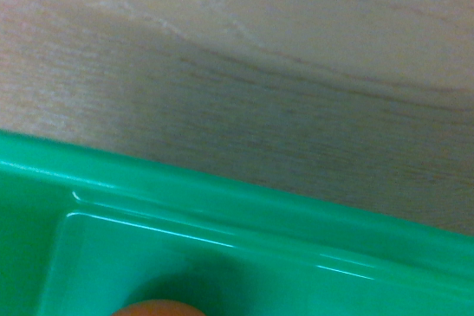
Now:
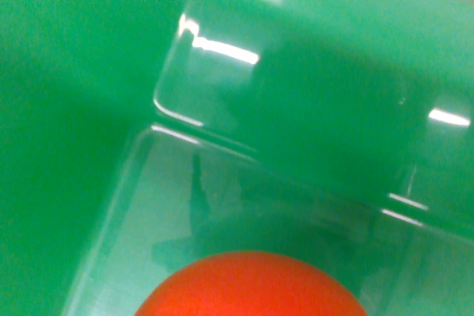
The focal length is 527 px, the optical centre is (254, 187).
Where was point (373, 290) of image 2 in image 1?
[242, 305]
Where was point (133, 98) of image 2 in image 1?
[56, 196]
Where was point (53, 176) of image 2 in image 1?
[4, 260]
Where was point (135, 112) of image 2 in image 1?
[60, 204]
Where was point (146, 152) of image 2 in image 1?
[71, 231]
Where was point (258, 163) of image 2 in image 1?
[152, 227]
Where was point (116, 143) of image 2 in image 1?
[49, 228]
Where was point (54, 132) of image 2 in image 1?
[1, 232]
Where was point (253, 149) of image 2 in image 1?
[147, 218]
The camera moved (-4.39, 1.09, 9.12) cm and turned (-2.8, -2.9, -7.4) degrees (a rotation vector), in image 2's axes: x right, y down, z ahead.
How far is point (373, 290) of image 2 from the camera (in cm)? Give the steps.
Match in image 1: (242, 305)
Lens distortion: small
With the camera's turn undone = (242, 305) rotated by (2.8, 2.9, 7.4) degrees = (255, 277)
Parallax in x = 255 - 373 = -118 px
Pixels from centre = 255 - 254 = 1 px
Depth = (focal length * move right - pixels from centre * move ahead) / parallax = (527 * (-4.39) - 1 * 9.12) / (-118) = (-2313.53 - 9.12) / (-118) = -2322.65 / (-118) = 19.7 cm
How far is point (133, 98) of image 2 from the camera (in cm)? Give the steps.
Match in image 1: (56, 196)
Lens distortion: small
With the camera's turn undone = (56, 196) rotated by (2.8, 2.9, 7.4) degrees = (88, 147)
Parallax in y = 147 - 98 = 49 px
Pixels from centre = 147 - 187 = -40 px
Depth = (focal length * move down - pixels from centre * move ahead) / parallax = (527 * 1.09 - (-40) * 9.12) / 49 = (574.43 - (-364.8)) / 49 = 939.23 / 49 = 19.2 cm
